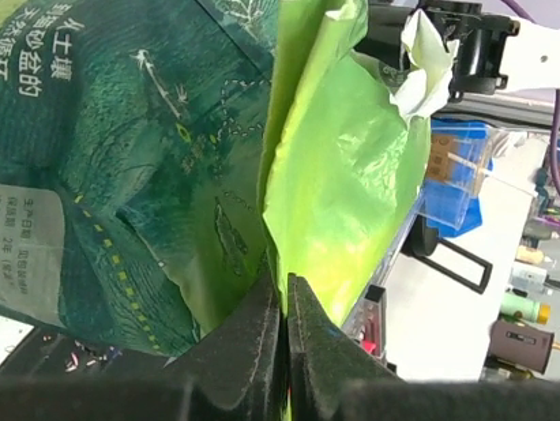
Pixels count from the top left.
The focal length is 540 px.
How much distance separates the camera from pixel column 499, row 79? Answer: 18.5 inches
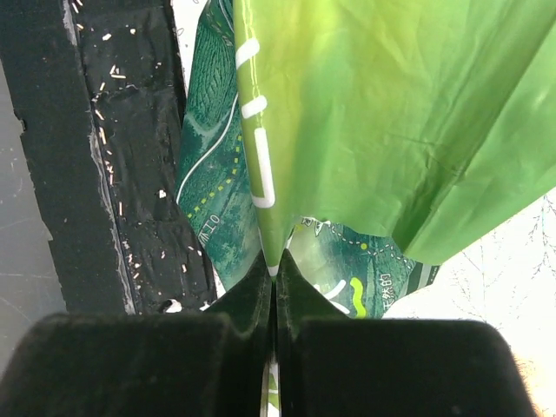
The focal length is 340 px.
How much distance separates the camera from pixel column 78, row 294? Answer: 10.6 inches
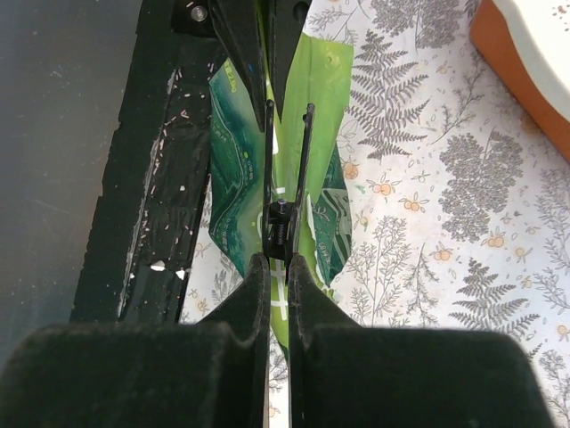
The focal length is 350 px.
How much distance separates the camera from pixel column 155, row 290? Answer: 15.3 inches
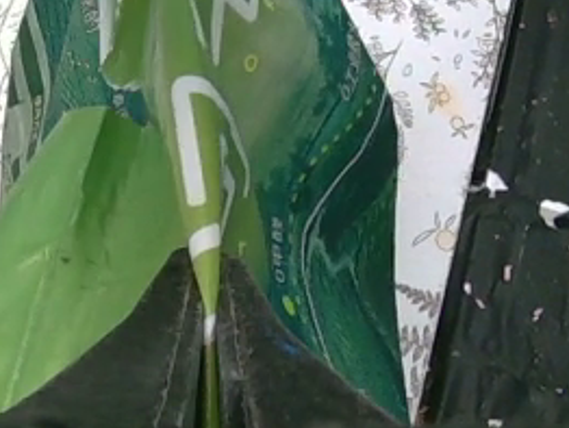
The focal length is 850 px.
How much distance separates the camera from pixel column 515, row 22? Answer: 15.2 inches
